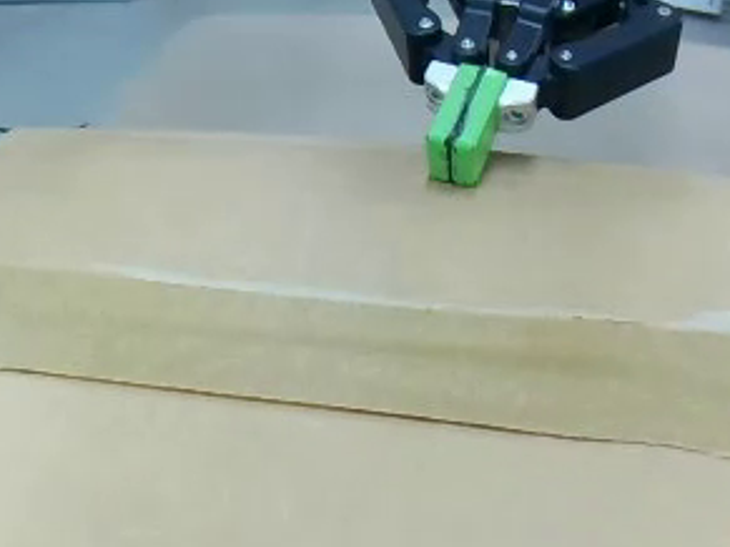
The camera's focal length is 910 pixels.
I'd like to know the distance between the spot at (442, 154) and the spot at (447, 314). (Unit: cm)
I get 8.5 centimeters.
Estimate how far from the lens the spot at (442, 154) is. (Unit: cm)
The depth is 29.9 centimeters.
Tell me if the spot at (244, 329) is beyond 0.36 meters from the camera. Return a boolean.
False
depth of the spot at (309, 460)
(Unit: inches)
It's roughly 7.4 inches from the lens.
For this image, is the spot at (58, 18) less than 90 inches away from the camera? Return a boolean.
False
